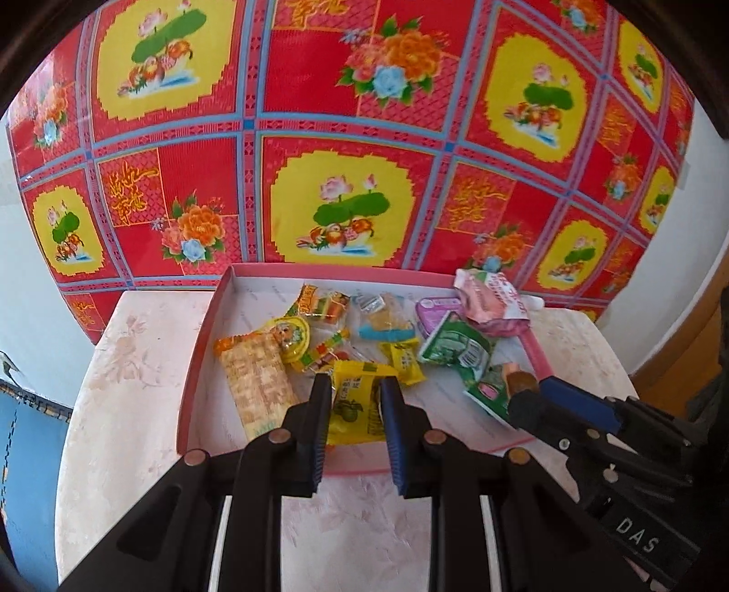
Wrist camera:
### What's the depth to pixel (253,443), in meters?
It's about 0.071 meters away.

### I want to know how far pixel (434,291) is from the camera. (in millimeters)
About 274 millimeters from the camera.

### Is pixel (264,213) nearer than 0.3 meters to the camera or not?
Yes.

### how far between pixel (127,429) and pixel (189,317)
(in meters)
They're about 0.115 meters apart.

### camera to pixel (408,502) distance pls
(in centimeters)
14.4 centimeters.

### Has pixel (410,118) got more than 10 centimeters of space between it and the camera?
Yes.

